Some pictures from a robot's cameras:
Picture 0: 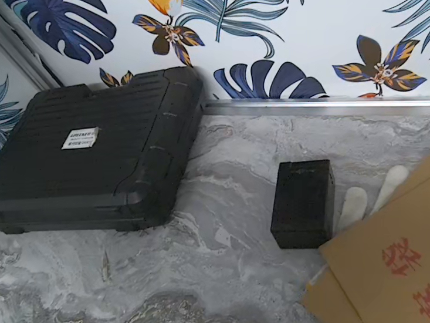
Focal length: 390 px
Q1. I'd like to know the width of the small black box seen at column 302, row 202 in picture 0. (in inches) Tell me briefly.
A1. Somewhere near 3.1 inches.

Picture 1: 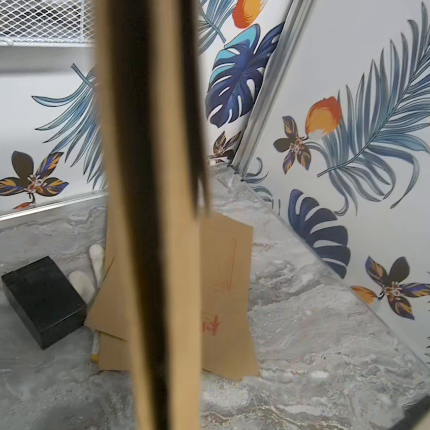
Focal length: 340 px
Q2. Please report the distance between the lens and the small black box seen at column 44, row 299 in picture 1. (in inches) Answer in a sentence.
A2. That's 17.9 inches.

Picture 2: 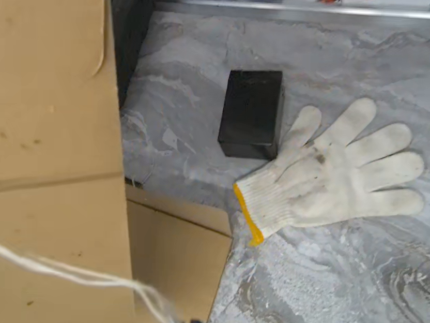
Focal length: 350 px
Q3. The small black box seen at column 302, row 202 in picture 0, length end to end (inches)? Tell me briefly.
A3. 4.3 inches end to end.

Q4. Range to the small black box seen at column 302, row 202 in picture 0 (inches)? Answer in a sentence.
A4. It's roughly 19.7 inches from the lens.

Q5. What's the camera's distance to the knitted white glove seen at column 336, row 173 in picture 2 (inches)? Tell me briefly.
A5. 16.3 inches or so.

